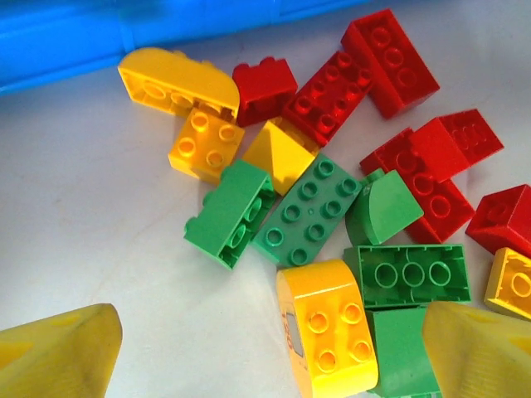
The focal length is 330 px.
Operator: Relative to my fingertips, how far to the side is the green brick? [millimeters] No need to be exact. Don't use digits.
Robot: Nineteen millimetres to the left
